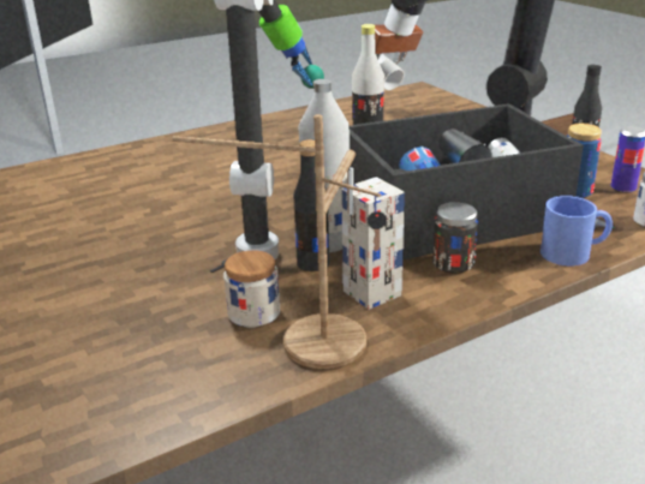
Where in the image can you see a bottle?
(368, 82)

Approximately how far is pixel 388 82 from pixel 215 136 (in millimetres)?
484

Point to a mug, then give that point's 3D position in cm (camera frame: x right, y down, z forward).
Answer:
(571, 232), at (43.1, -1.7, 124.9)

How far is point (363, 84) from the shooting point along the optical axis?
65.93 inches

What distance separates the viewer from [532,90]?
166.8 centimetres

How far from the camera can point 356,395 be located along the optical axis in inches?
77.50

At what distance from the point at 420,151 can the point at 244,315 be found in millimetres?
515

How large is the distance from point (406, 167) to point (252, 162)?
0.340 m

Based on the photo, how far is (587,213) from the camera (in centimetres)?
129.3

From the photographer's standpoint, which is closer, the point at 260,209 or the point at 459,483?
the point at 260,209

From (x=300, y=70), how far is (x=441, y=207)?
1.869ft

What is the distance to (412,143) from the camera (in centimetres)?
150.1

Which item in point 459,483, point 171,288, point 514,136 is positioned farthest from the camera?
point 459,483

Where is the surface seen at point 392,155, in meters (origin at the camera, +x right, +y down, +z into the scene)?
(0.145, -0.180, 1.498)

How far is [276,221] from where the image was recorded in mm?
1460

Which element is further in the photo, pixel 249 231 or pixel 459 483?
pixel 459 483

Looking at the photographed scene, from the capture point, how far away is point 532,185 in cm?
133.1

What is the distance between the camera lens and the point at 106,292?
1.247m

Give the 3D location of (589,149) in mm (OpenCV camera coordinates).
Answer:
(541, -188, 1456)
